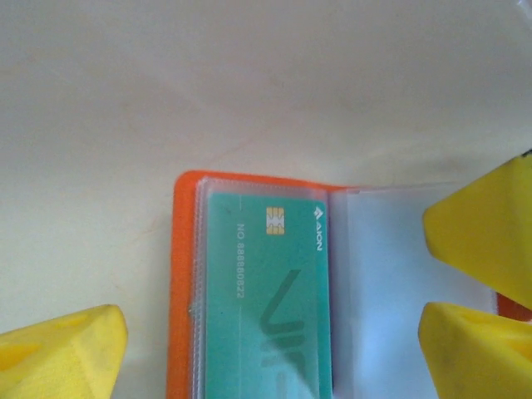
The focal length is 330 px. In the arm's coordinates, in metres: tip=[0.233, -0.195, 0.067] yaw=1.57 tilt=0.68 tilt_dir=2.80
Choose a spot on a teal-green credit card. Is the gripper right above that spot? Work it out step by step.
Teal-green credit card: pixel (266, 307)
Where the gripper would land: (252, 307)
Error right in the picture ≈ 0.006 m
Error up in the picture ≈ -0.001 m
Picture right, in the arm's axes = (cos(yaw), sin(yaw)) = (cos(1.57), sin(1.57)) = (0.001, 1.000)
Picture up, in the arm's axes = (-sin(yaw), cos(yaw)) = (-1.000, 0.001)
Move = error right × picture right + error up × picture up = 0.006 × (0.001, 1.000) + (-0.001) × (-1.000, 0.001) = (0.001, 0.006) m
Target = tip + move = (0.233, -0.195) + (0.001, 0.006) = (0.234, -0.189) m
Length of the move = √(0.001² + 0.006²) = 0.006 m
Lined up (within 0.02 m)? 0.006 < 0.02, so yes
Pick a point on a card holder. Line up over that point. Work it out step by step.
Card holder: pixel (184, 274)
Where the gripper would land: (252, 307)
Error right in the picture ≈ -0.025 m
Error up in the picture ≈ 0.013 m
Picture right, in the arm's axes = (cos(yaw), sin(yaw)) = (cos(1.57), sin(1.57)) = (0.001, 1.000)
Picture up, in the arm's axes = (-sin(yaw), cos(yaw)) = (-1.000, 0.001)
Move = error right × picture right + error up × picture up = -0.025 × (0.001, 1.000) + 0.013 × (-1.000, 0.001) = (-0.013, -0.025) m
Target = tip + move = (0.233, -0.195) + (-0.013, -0.025) = (0.220, -0.220) m
Length of the move = √((-0.013)² + (-0.025)²) = 0.028 m
Lined up before moving (within 0.02 m)? 0.028 ≥ 0.02, so no
